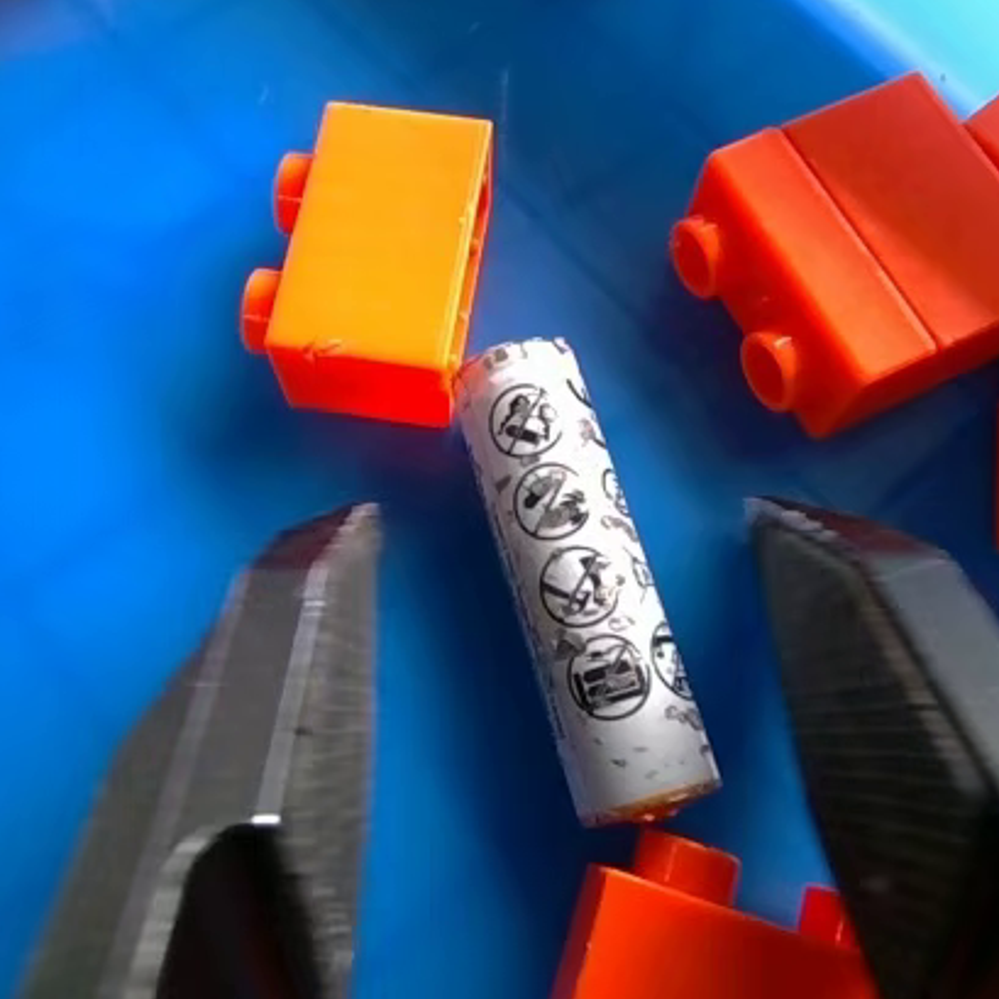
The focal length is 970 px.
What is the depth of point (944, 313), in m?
0.095
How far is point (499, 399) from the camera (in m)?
0.099
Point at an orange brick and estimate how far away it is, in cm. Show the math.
Position in the image: (384, 257)
Opposite edges: (342, 413), (389, 109)
Apparent size = √((389 − 342)² + (413 − 109)²) = 308 px
True size ≈ 3.4 cm
Distance from the camera = focal length × true size ÷ apparent size = 970 × 3.4 ÷ 308 = 10.7 cm
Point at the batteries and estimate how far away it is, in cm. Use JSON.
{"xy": [584, 589], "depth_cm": 9.2}
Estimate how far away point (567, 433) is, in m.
0.097
